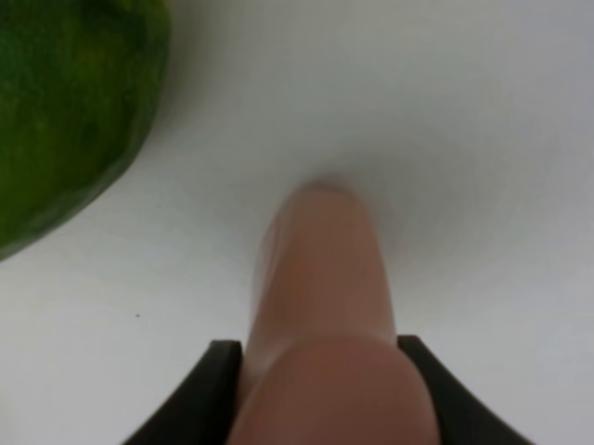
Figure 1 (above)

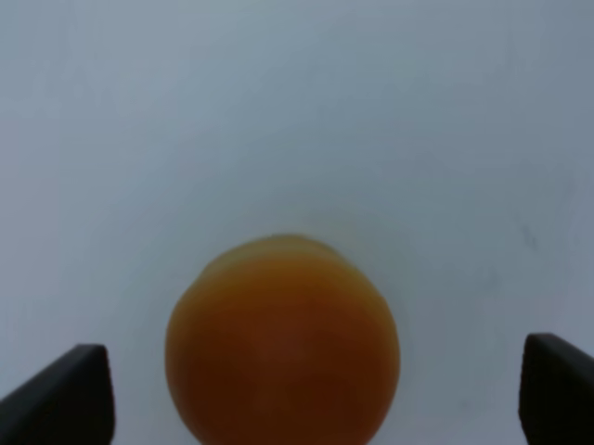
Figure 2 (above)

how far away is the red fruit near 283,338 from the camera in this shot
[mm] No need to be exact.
Its depth is about 131 mm.
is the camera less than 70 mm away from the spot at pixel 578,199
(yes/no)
No.
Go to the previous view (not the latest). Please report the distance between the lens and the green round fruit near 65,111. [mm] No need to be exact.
Its depth is about 93 mm.
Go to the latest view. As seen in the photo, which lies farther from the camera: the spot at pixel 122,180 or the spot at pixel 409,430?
The spot at pixel 409,430 is further away.
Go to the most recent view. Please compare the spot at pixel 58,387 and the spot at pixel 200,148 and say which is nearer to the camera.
That's the spot at pixel 58,387.
